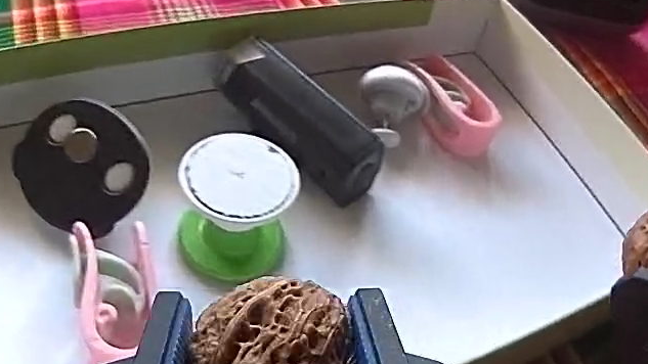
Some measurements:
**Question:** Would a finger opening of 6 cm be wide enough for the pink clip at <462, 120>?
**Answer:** yes

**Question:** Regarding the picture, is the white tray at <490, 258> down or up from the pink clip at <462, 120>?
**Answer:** down

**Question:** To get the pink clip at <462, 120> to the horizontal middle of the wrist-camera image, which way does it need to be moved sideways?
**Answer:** left

